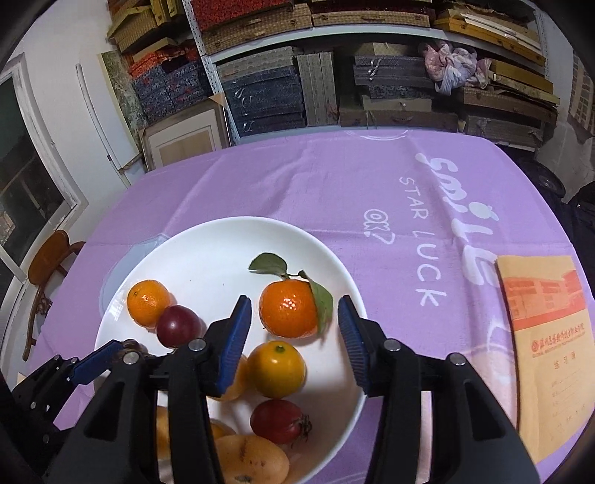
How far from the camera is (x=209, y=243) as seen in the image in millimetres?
231

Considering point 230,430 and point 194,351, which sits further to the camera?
point 230,430

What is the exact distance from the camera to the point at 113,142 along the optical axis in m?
0.952

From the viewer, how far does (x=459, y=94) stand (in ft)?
2.078

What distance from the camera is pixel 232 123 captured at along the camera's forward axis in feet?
3.482

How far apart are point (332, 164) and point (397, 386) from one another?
32.9 centimetres

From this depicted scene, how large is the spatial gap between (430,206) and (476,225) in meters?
0.063

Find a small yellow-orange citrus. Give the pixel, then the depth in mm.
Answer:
(277, 369), 117 mm

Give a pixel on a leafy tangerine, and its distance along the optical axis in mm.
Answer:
[288,309], 133 mm

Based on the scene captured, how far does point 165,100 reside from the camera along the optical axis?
103.6cm

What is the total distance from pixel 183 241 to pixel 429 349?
25.6 cm

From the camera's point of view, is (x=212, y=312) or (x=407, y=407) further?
(x=212, y=312)

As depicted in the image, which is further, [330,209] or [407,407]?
[330,209]

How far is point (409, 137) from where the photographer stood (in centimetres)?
36.0

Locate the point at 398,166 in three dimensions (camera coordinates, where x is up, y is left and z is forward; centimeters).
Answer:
(11.6, -15.4, 29.8)

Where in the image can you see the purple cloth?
(298, 186)

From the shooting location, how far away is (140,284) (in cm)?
17.8

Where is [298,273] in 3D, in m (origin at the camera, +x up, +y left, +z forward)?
(-0.023, -0.004, 0.188)

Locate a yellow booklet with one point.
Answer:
[547,335]

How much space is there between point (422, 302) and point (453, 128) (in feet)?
3.738

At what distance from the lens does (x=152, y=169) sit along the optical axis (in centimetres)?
120.7
